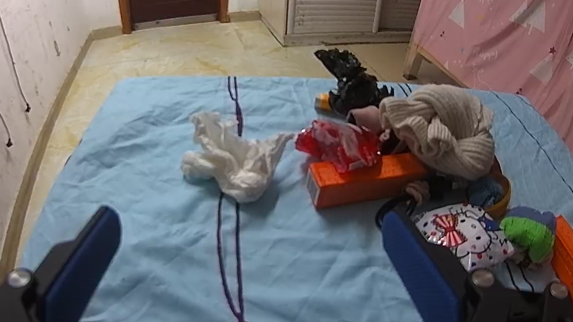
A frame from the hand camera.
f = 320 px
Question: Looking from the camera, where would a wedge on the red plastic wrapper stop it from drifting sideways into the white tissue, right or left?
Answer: left

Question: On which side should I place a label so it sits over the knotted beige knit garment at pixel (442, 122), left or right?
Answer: right

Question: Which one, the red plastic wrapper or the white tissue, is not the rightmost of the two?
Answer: the white tissue

